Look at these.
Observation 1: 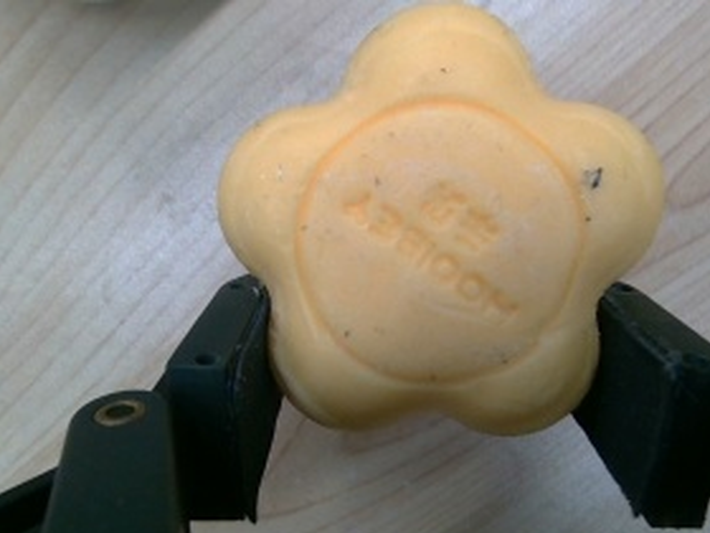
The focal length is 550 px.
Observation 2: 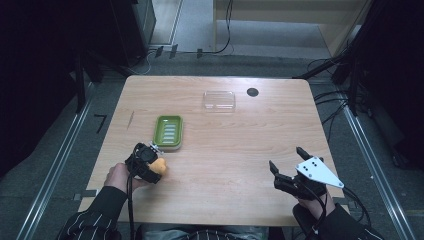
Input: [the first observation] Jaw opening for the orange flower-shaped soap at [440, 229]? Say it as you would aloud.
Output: fifty-six millimetres
